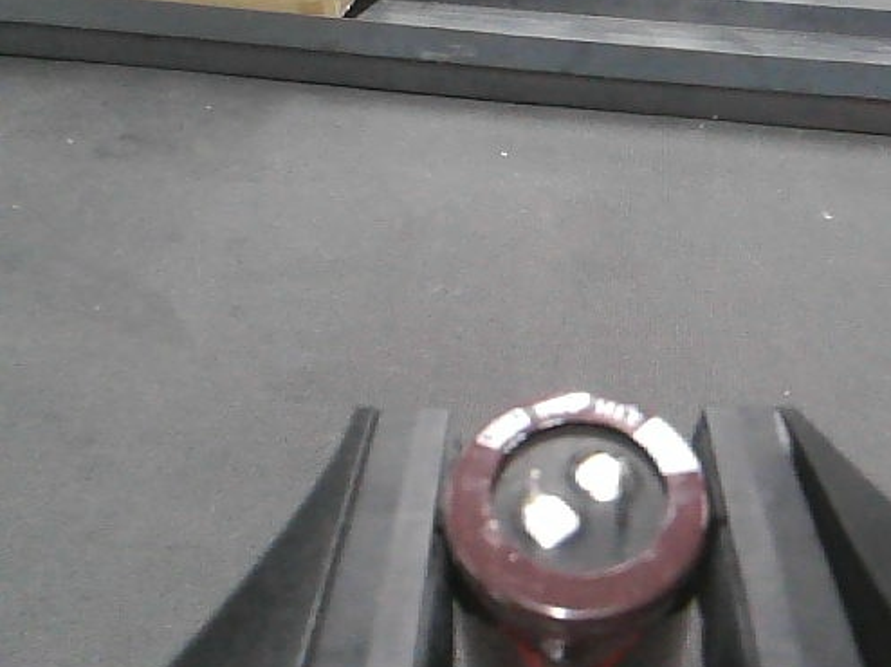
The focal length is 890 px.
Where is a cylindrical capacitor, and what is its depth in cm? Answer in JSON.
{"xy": [578, 498], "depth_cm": 9.3}
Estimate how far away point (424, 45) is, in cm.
92.8
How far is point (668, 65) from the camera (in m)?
0.91
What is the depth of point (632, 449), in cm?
9.7
